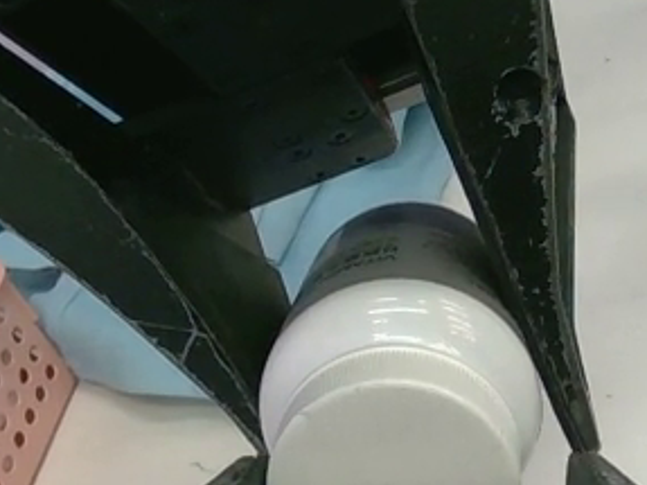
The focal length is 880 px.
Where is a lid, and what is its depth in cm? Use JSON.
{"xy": [395, 472], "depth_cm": 13.1}
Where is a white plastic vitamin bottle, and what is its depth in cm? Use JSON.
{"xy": [400, 382], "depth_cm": 12.6}
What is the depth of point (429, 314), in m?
0.14
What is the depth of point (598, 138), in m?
0.51
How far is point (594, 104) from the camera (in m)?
0.53
